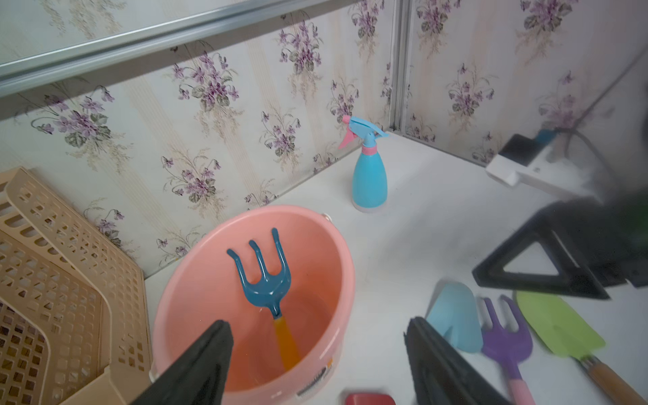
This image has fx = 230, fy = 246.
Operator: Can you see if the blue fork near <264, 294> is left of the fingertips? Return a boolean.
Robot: True
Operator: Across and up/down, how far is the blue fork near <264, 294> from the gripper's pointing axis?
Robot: Shift 3.1 inches to the left and 6.6 inches down.
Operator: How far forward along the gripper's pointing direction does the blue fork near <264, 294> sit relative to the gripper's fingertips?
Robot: About 6.6 inches along the axis.
